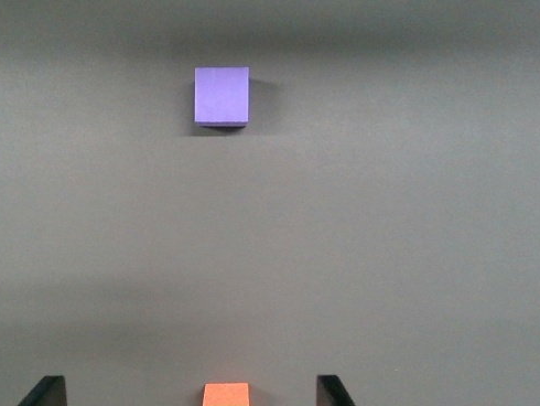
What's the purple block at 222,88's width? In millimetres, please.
60 millimetres.
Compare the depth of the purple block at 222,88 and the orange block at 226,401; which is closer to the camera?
The purple block.
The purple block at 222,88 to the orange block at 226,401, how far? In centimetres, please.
39.2 centimetres.
